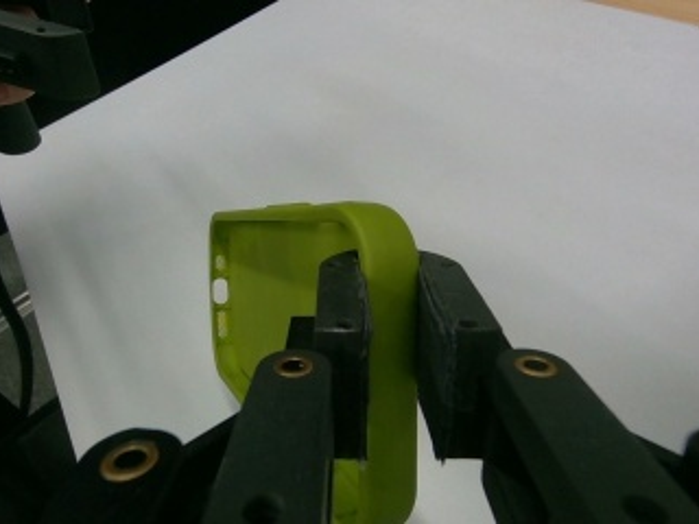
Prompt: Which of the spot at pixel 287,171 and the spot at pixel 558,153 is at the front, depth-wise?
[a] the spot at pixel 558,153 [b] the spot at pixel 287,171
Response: a

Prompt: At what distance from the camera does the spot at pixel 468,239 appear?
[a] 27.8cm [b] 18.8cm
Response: a

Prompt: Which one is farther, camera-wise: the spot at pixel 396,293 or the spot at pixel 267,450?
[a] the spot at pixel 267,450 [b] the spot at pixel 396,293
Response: b

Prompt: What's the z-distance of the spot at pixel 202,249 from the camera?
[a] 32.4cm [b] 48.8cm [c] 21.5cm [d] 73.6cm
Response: a

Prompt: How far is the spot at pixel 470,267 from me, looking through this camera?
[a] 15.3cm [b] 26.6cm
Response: b

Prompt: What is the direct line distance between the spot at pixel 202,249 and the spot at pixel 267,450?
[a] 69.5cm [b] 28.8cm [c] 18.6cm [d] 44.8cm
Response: b

